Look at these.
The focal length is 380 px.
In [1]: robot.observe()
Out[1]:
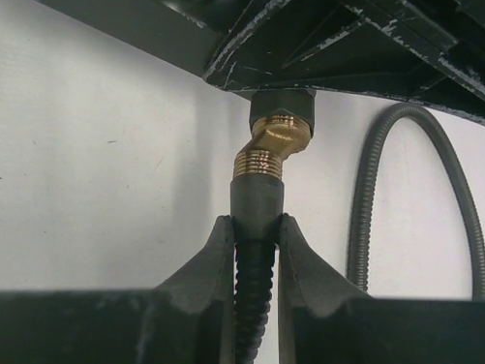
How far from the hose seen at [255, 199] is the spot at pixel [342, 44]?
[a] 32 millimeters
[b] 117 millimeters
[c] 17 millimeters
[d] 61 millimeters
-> d
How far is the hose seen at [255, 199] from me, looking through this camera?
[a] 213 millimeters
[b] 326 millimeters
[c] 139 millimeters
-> c
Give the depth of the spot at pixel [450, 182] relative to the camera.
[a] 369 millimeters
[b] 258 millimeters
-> a
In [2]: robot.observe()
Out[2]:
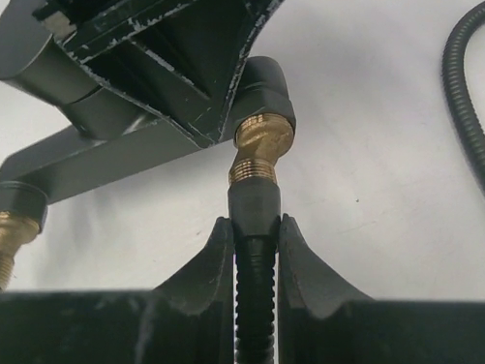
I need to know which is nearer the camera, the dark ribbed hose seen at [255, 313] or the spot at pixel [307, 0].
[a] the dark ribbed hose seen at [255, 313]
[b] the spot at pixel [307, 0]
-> a
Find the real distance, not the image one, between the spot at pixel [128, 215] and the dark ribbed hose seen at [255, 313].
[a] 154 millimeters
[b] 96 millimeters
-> a
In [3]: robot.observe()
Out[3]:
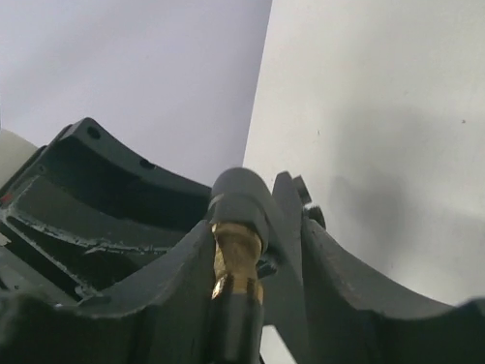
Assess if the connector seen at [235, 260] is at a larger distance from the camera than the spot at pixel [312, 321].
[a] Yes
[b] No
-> a
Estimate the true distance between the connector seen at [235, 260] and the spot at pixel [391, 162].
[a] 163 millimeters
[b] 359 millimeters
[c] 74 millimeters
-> a
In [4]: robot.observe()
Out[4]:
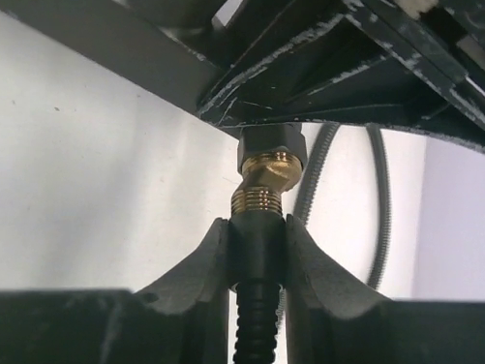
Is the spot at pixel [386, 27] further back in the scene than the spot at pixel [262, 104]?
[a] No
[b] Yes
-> a
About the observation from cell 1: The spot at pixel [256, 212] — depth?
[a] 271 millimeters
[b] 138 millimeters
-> b
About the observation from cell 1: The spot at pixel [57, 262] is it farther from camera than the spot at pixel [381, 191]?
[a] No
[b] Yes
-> a
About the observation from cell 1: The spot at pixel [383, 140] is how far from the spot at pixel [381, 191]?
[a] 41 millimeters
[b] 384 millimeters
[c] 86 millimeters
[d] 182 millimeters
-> a
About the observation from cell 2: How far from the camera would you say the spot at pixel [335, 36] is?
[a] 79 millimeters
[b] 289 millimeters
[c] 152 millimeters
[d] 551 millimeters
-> b
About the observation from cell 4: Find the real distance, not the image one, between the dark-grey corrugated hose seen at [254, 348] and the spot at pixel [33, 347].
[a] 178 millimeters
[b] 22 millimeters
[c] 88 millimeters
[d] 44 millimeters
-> c
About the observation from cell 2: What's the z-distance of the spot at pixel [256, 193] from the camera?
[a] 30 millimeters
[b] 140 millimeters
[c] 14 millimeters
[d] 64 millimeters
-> b
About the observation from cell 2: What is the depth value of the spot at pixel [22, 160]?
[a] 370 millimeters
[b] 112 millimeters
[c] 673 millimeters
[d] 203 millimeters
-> d
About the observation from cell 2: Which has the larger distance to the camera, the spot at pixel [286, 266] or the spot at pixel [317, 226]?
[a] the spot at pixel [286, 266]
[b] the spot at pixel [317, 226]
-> b
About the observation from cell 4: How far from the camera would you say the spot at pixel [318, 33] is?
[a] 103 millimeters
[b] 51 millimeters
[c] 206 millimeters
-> a
